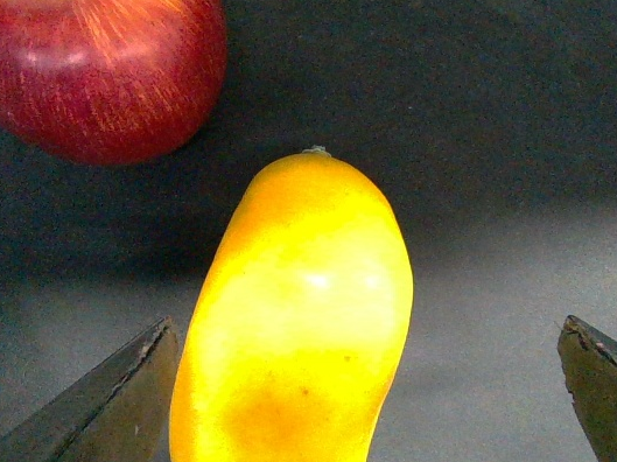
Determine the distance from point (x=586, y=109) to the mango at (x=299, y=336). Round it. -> Point (x=586, y=109) and the mango at (x=299, y=336) sit about 17 centimeters from each other.
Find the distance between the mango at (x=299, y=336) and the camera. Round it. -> The distance from the camera to the mango at (x=299, y=336) comes out to 11 centimeters.
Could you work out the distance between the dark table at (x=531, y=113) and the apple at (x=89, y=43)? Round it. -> The dark table at (x=531, y=113) and the apple at (x=89, y=43) sit about 17 centimeters from each other.
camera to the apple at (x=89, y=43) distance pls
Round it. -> The distance from the camera to the apple at (x=89, y=43) is 11 centimeters.
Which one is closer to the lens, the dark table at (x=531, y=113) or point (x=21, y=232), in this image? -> For the dark table at (x=531, y=113) versus point (x=21, y=232), closer to the camera is point (x=21, y=232).
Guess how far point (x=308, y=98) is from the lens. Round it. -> Seen from the camera, point (x=308, y=98) lies at a depth of 19 centimeters.
